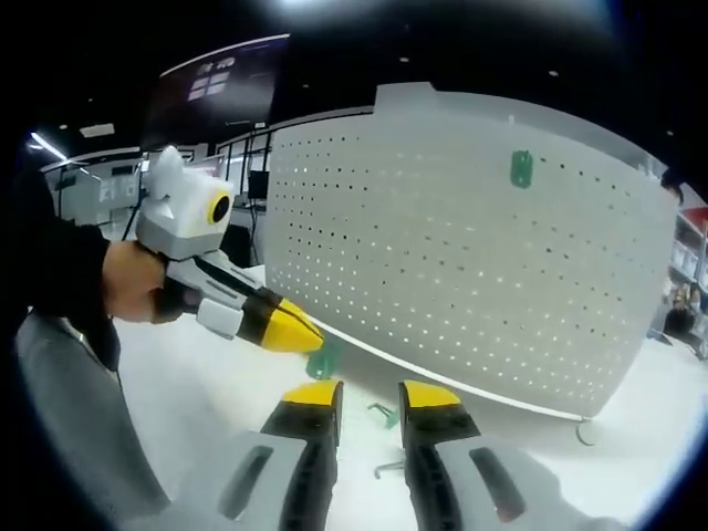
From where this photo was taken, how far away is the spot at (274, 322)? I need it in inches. It's about 6.0 in away.
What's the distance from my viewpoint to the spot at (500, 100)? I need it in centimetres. The spot at (500, 100) sits about 190.0 cm away.
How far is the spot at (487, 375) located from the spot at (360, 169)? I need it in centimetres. About 35.3 cm, straight-line.
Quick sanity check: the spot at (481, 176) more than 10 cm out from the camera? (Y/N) Y.
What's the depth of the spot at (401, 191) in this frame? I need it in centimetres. 29.6 cm, roughly.
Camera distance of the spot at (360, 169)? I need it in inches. The camera is 12.6 in from the spot at (360, 169).
